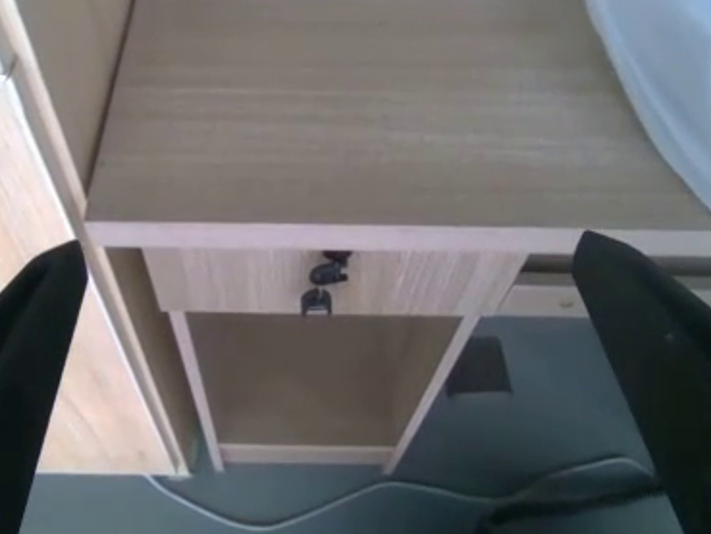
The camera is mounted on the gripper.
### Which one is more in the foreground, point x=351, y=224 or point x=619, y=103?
Point x=351, y=224.

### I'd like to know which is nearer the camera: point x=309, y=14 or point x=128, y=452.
Point x=309, y=14.

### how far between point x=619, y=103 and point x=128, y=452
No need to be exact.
28 in.

